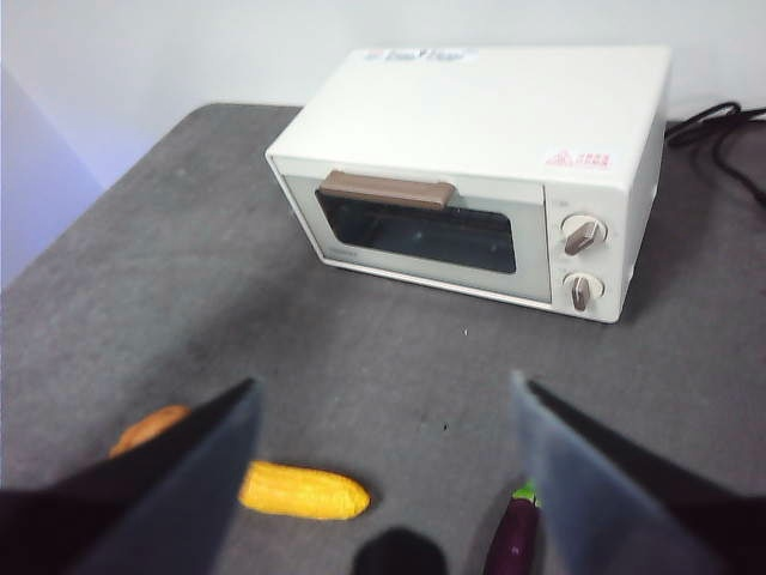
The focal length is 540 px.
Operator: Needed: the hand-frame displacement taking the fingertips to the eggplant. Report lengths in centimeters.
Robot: right 10.0 centimeters, down 27.1 centimeters and forward 22.8 centimeters
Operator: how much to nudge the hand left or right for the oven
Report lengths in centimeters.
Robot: right 7.4 centimeters
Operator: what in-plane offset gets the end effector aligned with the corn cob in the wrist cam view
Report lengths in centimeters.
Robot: left 8.2 centimeters and down 27.9 centimeters
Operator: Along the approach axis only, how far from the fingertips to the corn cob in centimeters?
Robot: 28.5 centimeters
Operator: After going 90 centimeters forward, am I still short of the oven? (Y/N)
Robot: N
